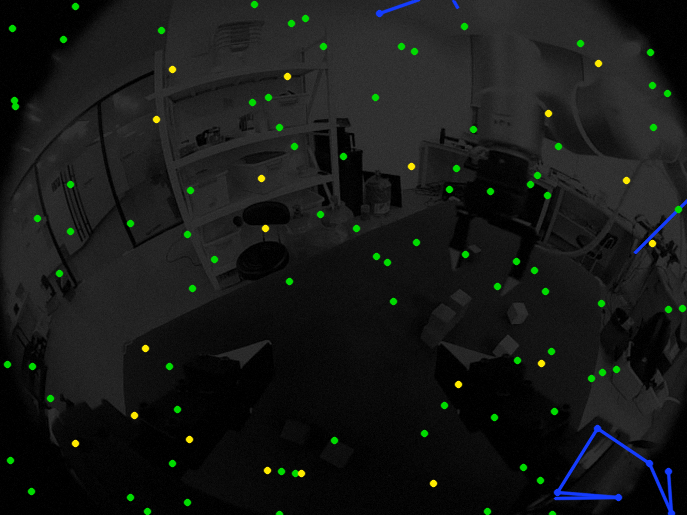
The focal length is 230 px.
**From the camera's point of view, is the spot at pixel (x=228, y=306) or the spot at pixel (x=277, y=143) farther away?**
spot at pixel (x=277, y=143)

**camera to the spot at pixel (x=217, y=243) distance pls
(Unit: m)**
1.292

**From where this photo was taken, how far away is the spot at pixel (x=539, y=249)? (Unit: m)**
0.550

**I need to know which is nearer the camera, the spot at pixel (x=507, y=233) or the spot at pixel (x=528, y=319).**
spot at pixel (x=528, y=319)

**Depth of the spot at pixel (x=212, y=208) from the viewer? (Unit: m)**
1.203

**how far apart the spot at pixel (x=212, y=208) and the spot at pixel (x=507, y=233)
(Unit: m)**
1.544

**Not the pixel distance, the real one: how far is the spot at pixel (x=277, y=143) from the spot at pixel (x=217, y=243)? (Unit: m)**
0.954

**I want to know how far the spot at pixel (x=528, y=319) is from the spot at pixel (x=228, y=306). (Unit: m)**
0.623

